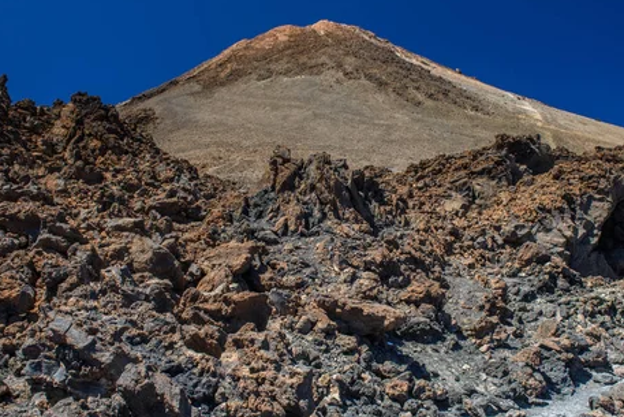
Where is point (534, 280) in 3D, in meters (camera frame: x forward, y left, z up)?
(8.65, -3.57, -1.16)

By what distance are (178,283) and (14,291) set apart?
5.29 ft

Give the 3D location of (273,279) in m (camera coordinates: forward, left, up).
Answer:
(6.87, 0.47, -0.88)

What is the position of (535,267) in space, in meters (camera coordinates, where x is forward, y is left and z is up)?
(8.93, -3.71, -0.97)

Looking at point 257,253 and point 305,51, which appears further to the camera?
point 305,51

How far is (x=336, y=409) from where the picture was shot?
5084mm

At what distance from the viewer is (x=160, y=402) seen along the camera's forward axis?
12.4 ft

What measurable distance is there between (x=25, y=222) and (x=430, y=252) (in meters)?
5.83

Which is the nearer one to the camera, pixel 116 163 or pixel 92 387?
pixel 92 387

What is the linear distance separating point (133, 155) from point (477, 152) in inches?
291

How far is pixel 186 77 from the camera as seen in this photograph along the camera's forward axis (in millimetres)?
38820

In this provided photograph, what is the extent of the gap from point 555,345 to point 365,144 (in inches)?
704

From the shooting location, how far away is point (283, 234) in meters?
8.47

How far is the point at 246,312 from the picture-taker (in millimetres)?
5795

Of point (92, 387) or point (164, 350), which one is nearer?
point (92, 387)

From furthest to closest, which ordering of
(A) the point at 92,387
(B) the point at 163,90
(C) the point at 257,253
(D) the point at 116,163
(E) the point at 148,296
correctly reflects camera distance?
(B) the point at 163,90, (D) the point at 116,163, (C) the point at 257,253, (E) the point at 148,296, (A) the point at 92,387

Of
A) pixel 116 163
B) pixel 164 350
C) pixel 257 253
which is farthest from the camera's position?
pixel 116 163

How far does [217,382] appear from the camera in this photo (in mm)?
4372

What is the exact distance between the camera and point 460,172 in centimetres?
1193

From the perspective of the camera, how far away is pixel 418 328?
22.7 feet

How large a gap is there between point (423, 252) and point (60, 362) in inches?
238

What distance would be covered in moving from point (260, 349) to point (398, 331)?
91.7 inches

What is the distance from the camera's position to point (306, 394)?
473 cm
